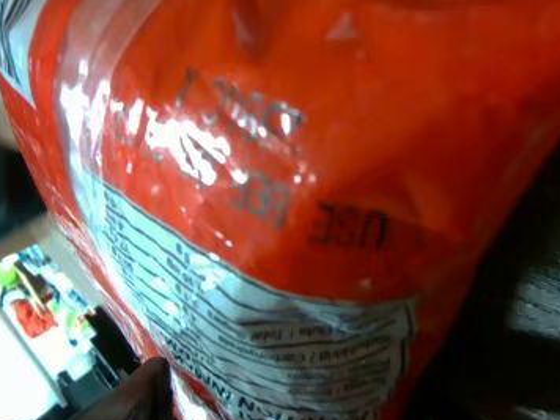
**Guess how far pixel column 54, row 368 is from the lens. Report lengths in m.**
approximately 2.267 meters

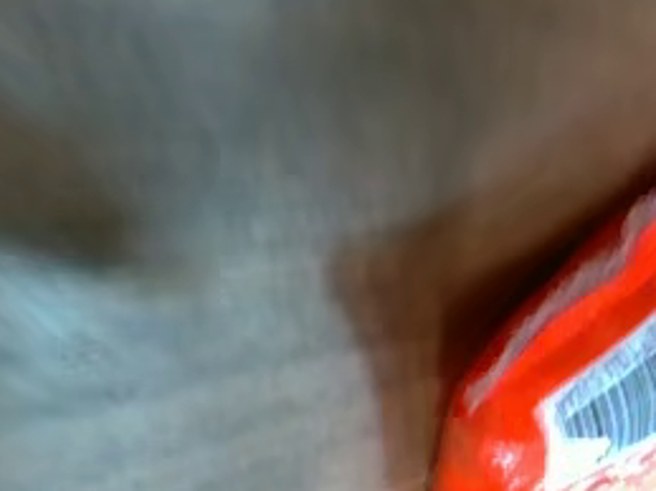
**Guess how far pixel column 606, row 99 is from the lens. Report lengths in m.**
approximately 0.125 meters

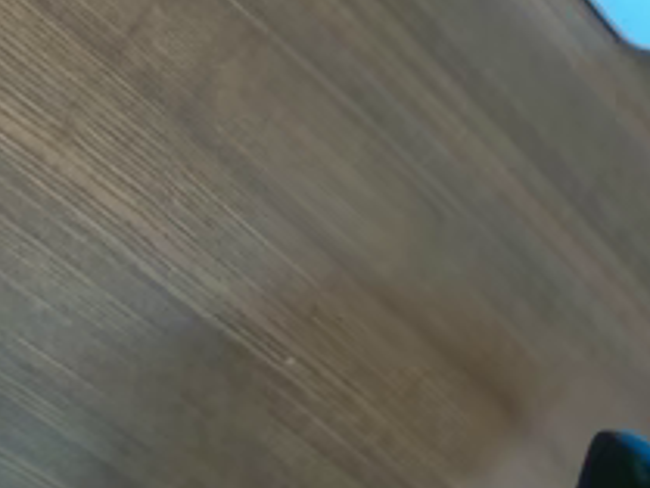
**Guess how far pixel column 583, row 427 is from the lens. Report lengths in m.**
approximately 0.537 meters

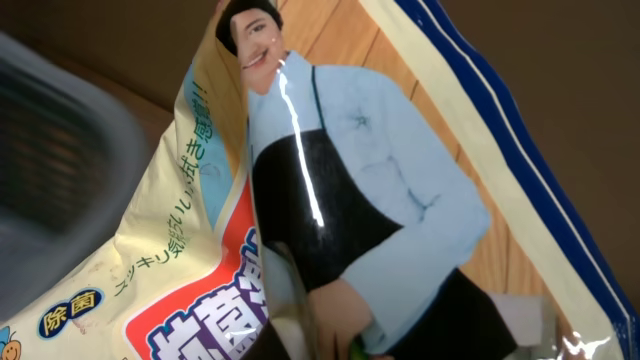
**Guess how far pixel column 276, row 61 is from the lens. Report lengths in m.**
approximately 0.090 meters

